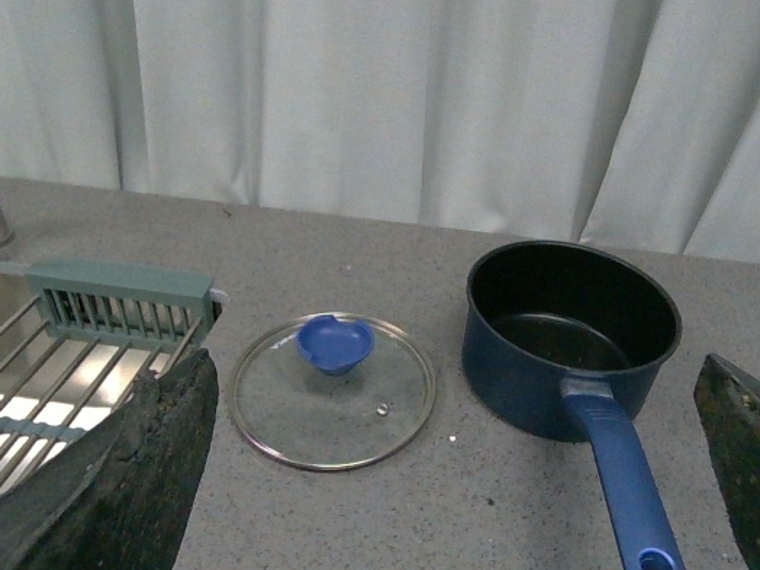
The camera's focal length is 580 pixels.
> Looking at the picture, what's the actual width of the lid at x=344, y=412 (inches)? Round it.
Probably around 6 in.
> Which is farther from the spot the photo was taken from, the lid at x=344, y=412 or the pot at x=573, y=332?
The farther one is the pot.
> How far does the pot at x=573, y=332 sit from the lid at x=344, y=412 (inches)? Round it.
Best guess: 9 in.
